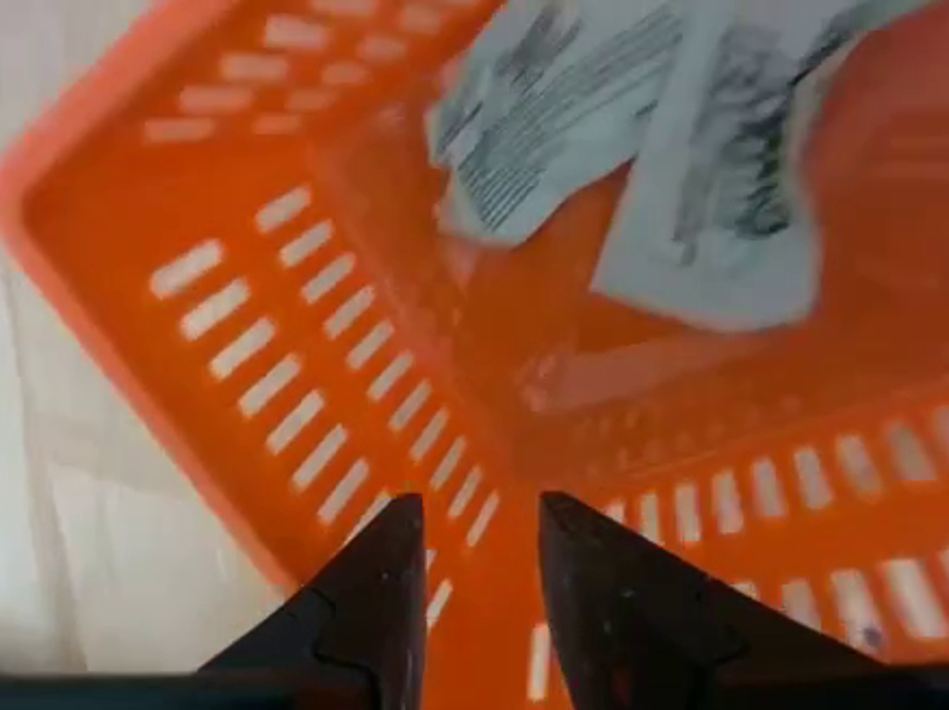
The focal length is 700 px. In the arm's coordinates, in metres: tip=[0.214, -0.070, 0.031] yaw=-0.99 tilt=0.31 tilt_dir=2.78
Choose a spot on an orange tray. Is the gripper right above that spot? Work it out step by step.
Orange tray: pixel (427, 321)
Going straight down, the gripper lands at: (506, 406)
Offset right in the picture ≈ -0.017 m
Offset up in the picture ≈ 0.016 m
Picture right, in the arm's axes = (cos(yaw), sin(yaw)) = (cos(-0.99), sin(-0.99)) = (0.549, -0.836)
Picture up, in the arm's axes = (-sin(yaw), cos(yaw)) = (0.836, 0.549)
Move = offset right · picture right + offset up · picture up = -0.017 · (0.549, -0.836) + 0.016 · (0.836, 0.549) = (0.004, 0.023) m
New position = tip + move = (0.214, -0.070) + (0.004, 0.023) = (0.218, -0.047) m
Distance to move = √(0.004² + 0.023²) = 0.023 m
Lined up (within 0.02 m)? 0.023 ≥ 0.02, so no
